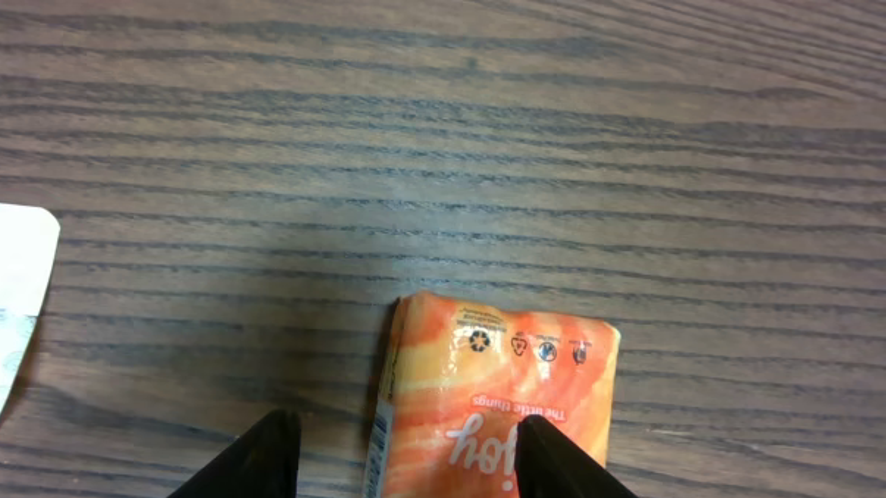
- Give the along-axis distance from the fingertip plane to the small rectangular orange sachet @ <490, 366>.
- 14 mm
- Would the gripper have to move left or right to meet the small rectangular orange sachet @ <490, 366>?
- right
